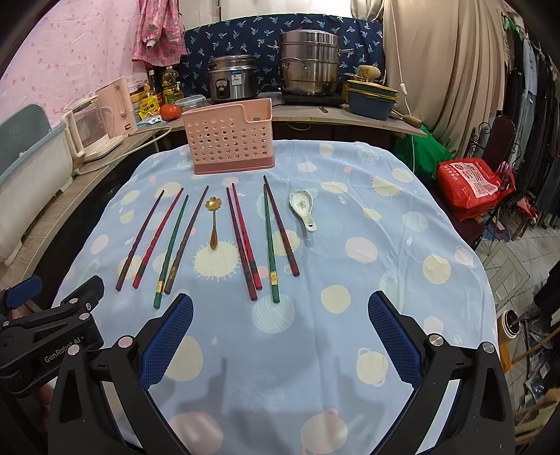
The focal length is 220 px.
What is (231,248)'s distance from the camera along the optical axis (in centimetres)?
29.1

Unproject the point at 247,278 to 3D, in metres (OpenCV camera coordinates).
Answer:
(-0.041, 0.051, 0.253)

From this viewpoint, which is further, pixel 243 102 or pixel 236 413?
pixel 243 102

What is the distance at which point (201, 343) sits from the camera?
19.6 cm

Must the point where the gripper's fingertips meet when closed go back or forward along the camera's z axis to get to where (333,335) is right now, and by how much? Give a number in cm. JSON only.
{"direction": "forward", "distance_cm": 7.1}

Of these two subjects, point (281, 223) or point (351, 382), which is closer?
point (351, 382)

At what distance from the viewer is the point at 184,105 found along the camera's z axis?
782 millimetres

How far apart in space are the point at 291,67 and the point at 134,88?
2.881 ft

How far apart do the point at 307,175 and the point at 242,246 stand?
0.213 meters

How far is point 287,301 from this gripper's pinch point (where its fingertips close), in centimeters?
11.0

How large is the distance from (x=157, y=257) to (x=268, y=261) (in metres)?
0.166

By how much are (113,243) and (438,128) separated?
160.0 cm

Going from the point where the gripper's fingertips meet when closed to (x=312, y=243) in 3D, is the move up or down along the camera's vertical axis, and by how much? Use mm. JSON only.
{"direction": "up", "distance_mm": 25}

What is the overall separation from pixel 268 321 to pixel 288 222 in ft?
0.507

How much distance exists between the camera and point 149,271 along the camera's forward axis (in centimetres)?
26.4

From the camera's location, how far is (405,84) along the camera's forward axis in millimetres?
821

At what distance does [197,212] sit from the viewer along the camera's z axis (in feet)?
1.144

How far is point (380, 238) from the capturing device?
0.289 m

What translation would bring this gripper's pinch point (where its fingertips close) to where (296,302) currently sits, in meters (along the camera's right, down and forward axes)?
(0.016, 0.037, 0.102)

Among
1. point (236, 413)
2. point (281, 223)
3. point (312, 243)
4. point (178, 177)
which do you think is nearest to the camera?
point (236, 413)

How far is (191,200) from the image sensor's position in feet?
1.245

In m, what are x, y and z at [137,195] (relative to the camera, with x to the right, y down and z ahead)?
(-0.324, -0.089, 0.406)

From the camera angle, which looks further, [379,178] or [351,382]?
[379,178]

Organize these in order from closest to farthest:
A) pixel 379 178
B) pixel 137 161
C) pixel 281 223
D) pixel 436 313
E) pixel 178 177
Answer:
pixel 436 313 < pixel 281 223 < pixel 379 178 < pixel 178 177 < pixel 137 161

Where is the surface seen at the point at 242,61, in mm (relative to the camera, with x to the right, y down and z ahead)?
(-184, -825, 773)

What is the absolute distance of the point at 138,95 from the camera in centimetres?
71.2

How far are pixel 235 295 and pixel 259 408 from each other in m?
0.131
